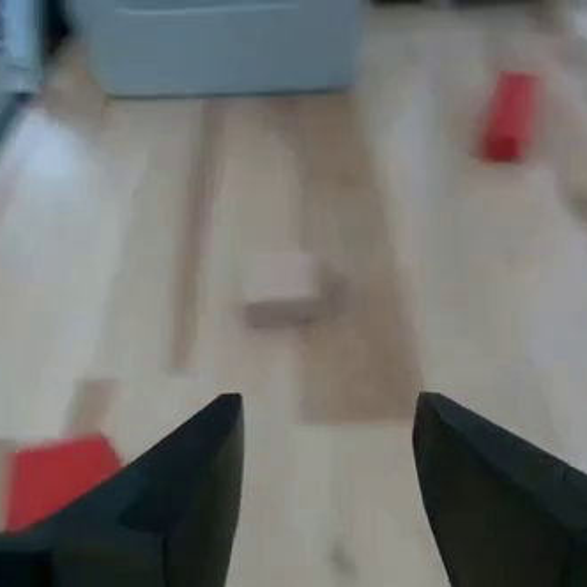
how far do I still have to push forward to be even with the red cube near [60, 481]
~0.048 m
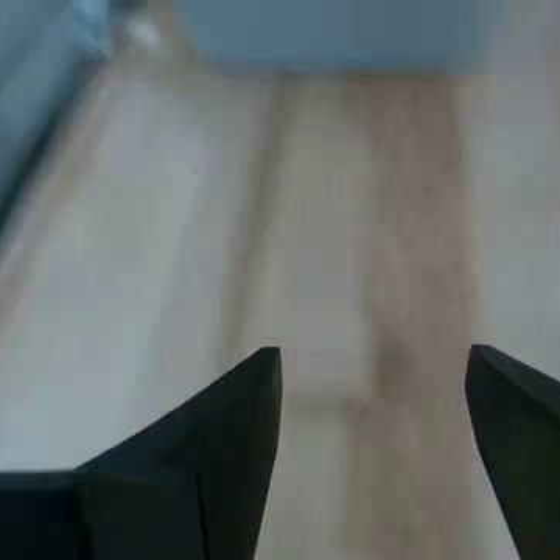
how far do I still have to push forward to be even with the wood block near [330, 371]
~0.064 m
